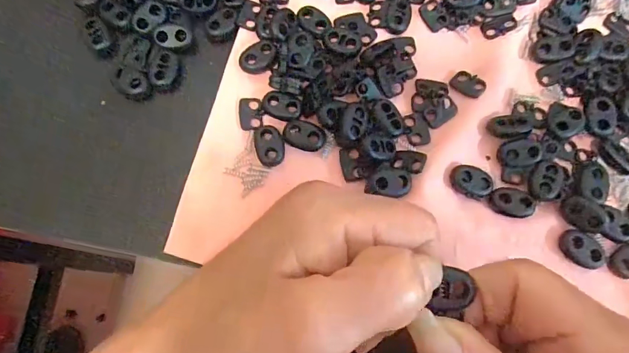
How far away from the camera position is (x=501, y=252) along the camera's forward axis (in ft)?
0.67

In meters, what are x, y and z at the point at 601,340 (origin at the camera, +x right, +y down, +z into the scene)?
(0.085, 0.049, 0.121)

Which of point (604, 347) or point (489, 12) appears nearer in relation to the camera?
point (604, 347)

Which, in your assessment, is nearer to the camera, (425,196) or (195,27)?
(425,196)

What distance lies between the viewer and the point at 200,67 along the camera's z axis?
226 mm

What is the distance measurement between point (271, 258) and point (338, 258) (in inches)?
0.83

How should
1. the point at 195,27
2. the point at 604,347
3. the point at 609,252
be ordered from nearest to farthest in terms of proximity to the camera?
the point at 604,347, the point at 609,252, the point at 195,27

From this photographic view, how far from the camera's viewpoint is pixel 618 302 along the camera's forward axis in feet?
0.64

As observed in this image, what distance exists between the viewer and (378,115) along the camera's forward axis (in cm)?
21.3

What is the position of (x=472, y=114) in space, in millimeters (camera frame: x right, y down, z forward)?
(84, -33, 219)

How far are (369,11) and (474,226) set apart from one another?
0.13 m

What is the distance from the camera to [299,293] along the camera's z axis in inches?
4.76

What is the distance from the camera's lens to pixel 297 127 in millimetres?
215

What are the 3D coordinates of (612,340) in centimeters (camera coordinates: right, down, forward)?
(8.7, 4.8, 12.0)

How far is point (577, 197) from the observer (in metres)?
0.20

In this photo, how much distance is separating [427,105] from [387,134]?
3.1 cm

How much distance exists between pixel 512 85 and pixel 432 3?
0.214ft

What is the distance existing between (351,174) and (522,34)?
5.09 inches

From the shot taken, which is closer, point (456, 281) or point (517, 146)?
point (456, 281)

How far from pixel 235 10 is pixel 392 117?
10.7 cm

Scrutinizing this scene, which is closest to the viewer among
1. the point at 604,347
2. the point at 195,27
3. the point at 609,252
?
the point at 604,347

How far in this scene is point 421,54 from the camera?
231 mm

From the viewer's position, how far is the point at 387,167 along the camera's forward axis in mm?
205
